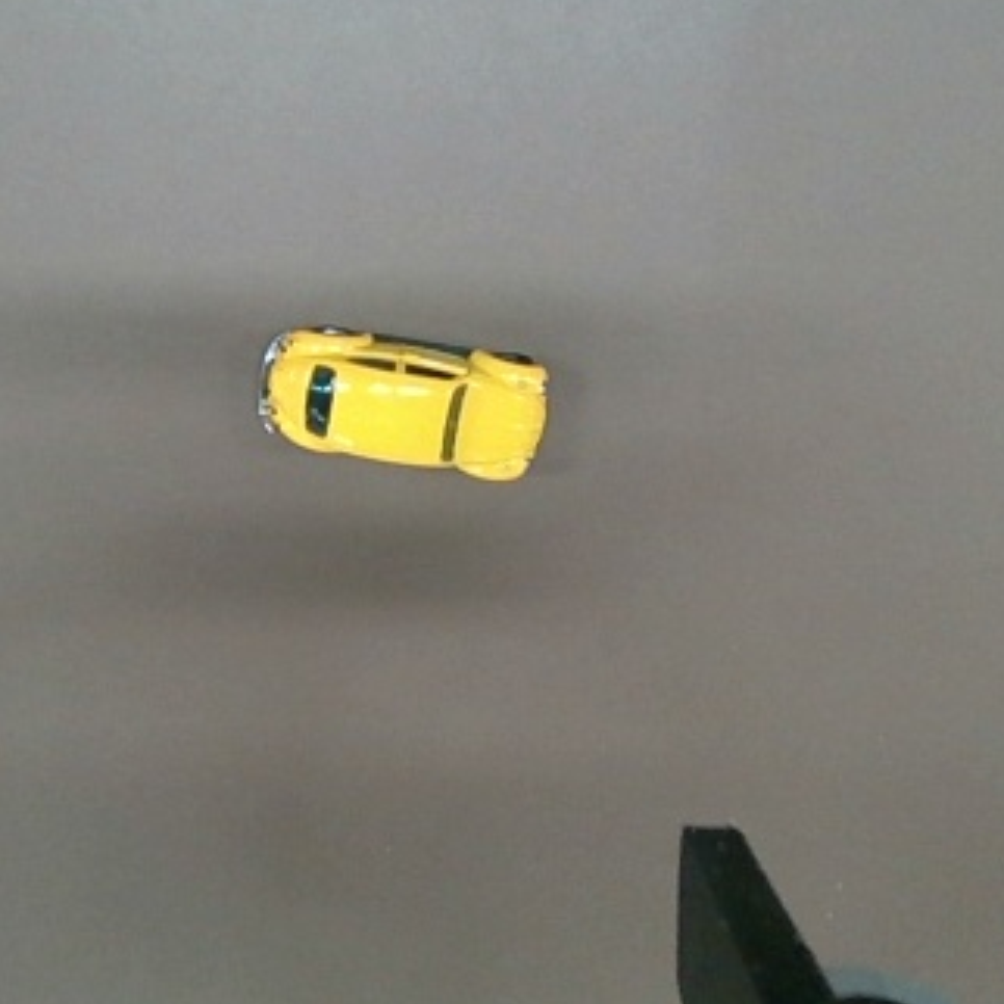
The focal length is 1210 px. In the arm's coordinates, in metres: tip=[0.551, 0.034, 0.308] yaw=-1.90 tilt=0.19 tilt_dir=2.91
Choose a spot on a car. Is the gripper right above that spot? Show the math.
Car: at (400, 406)
Going straight down, the gripper lands at: (358, 344)
Gap right in the picture: about 0.015 m
Gap up in the picture: about -0.020 m
Picture right, in the arm's axes = (cos(yaw), sin(yaw)) = (cos(-1.90), sin(-1.90)) = (-0.323, -0.946)
Picture up, in the arm's axes = (-sin(yaw), cos(yaw)) = (0.946, -0.323)
Move = gap right * picture right + gap up * picture up = 0.015 * (-0.323, -0.946) + (-0.020) * (0.946, -0.323) = (-0.024, -0.008) m
Target = tip + move = (0.551, 0.034) + (-0.024, -0.008) = (0.527, 0.026) m
Distance to move = sqrt((-0.024)^2 + (-0.008)^2) = 0.025 m
Lined up (within 0.02 m)? 0.025 >= 0.02, so no
